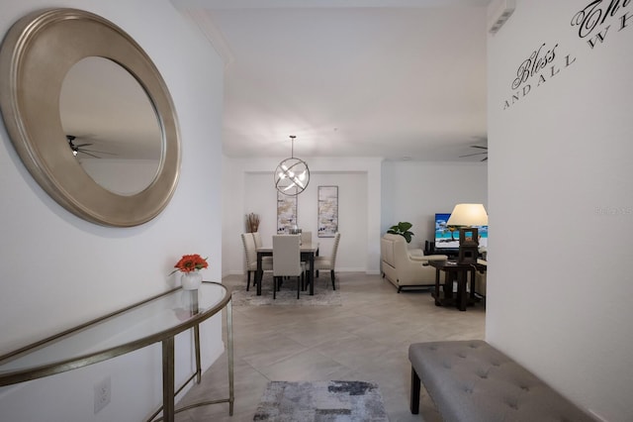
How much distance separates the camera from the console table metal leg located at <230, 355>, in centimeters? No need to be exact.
221 centimeters
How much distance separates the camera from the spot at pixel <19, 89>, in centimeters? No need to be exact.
137 centimeters
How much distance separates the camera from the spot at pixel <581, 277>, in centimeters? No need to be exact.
156 centimeters
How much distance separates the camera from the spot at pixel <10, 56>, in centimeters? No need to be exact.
135 centimeters
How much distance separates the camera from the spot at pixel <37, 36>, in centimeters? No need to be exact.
142 centimeters
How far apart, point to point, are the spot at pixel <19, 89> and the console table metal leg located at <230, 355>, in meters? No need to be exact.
1.78 meters
